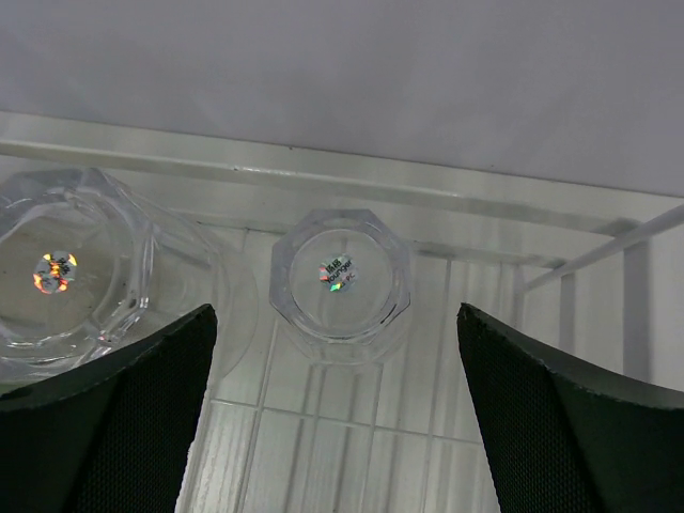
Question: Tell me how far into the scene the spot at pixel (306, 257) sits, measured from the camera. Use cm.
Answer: About 13.9cm

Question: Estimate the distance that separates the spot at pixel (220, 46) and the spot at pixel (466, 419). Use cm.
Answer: About 23.5cm

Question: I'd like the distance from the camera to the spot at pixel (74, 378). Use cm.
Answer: About 8.7cm

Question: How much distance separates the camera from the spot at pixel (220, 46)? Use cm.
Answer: About 20.6cm

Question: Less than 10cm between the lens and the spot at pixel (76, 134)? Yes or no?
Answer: No

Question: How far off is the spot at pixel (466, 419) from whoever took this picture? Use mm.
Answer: About 230mm

